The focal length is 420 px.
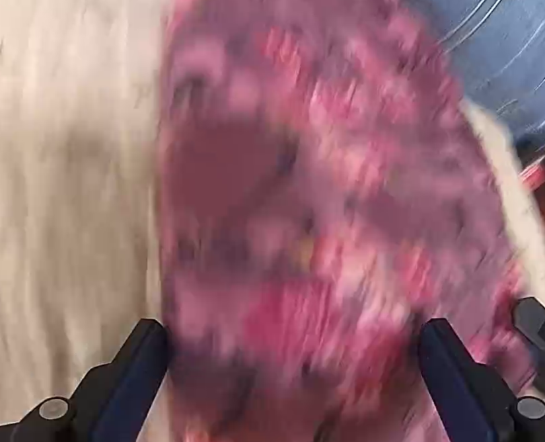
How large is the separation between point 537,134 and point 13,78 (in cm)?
48.8

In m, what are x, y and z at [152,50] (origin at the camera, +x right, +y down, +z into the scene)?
(-0.054, -0.075, 0.166)

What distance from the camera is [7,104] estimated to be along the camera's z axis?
121mm

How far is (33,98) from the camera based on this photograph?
0.127 m

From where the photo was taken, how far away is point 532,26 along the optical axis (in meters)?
0.258

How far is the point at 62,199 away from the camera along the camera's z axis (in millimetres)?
126

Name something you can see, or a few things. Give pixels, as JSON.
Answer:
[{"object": "pink garment", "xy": [307, 206]}]

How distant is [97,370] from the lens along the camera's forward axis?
84 millimetres

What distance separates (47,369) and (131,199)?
66 millimetres

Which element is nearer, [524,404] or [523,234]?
[524,404]

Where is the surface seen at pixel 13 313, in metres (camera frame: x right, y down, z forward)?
(-0.080, 0.028, 0.106)

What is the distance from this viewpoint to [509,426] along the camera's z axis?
2.48 inches

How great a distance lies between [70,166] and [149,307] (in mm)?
56

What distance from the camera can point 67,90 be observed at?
0.137 meters

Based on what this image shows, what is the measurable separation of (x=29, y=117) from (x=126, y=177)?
4.3cm

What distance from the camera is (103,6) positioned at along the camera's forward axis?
15.6 centimetres

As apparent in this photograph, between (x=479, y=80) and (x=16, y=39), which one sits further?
(x=479, y=80)

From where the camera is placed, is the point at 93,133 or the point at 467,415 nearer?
the point at 467,415
